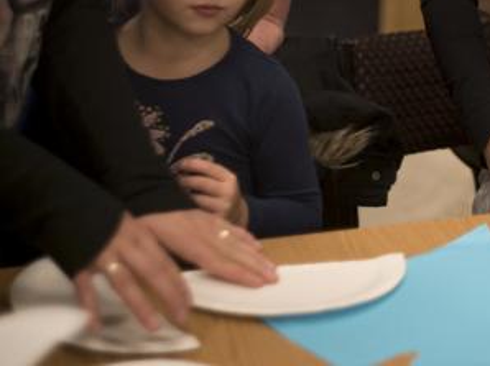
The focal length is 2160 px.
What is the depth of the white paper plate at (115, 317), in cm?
194.4
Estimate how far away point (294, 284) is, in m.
2.01
